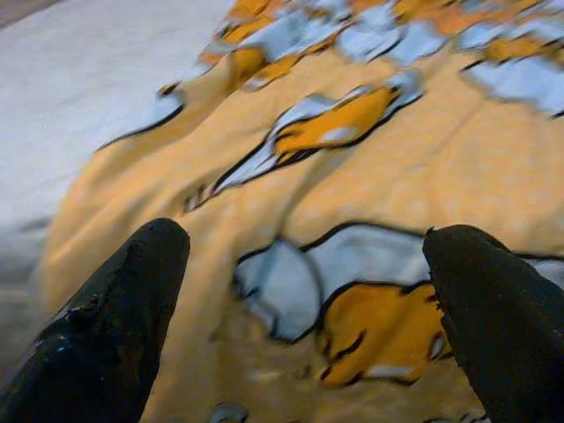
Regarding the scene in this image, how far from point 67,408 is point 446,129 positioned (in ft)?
1.219

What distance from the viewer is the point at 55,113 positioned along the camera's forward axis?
0.559m

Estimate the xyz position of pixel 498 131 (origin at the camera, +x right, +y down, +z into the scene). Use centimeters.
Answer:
(20.6, -7.5, 33.8)

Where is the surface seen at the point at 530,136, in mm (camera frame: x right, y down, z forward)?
(230, -68, 327)

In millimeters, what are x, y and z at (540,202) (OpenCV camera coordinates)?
(197, -6, 269)

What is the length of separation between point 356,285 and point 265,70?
33.6 cm

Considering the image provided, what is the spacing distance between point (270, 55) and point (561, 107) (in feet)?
1.200

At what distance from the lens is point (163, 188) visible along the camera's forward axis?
0.340m

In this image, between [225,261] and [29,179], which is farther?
[29,179]

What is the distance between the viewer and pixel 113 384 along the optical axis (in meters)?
0.061

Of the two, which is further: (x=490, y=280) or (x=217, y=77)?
(x=217, y=77)

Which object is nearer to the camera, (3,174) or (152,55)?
(3,174)

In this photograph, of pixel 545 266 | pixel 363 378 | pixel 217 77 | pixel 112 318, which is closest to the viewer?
pixel 112 318

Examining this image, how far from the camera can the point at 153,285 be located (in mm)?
78

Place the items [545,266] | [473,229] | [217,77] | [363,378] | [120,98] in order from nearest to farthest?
[473,229]
[545,266]
[363,378]
[217,77]
[120,98]

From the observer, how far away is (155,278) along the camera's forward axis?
0.080 meters

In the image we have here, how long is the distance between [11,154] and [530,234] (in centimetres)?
60.9

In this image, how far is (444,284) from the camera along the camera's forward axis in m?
0.091

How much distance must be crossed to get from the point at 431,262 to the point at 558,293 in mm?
33

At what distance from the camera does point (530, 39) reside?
1.486ft

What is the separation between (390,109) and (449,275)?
0.319 m

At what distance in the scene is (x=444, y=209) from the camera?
0.287 metres

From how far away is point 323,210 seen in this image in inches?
12.03
